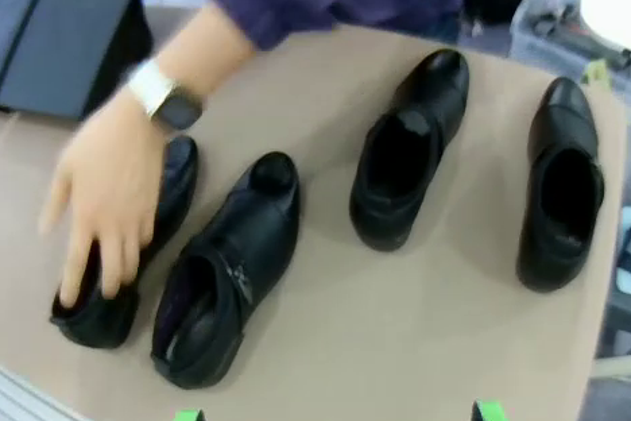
Q1. Tell me how wide the black shoe seen at x=405, y=145 is.
A1. approximately 73 mm

Q2. how far away is the black shoe seen at x=405, y=145 from the camera in this shot
A2. approximately 476 mm

